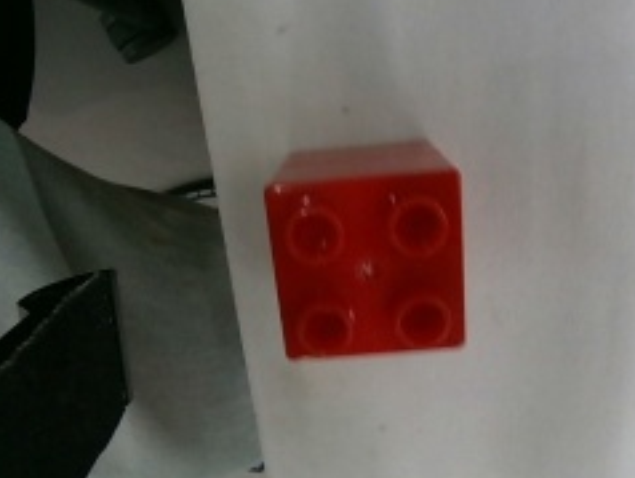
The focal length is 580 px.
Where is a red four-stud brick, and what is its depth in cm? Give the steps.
Location: (366, 249)
Edges: (274, 257), (463, 242)
Apparent span = sqrt((463 - 274)^2 + (257 - 242)^2) = 190 px
True span ≈ 3.1 cm
Distance = focal length * true span / apparent span = 580 * 3.1 / 190 = 9.5 cm
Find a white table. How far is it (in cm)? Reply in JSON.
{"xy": [598, 108], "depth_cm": 12.5}
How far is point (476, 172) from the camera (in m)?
0.13
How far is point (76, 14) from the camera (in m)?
0.79
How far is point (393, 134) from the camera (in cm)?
12.6
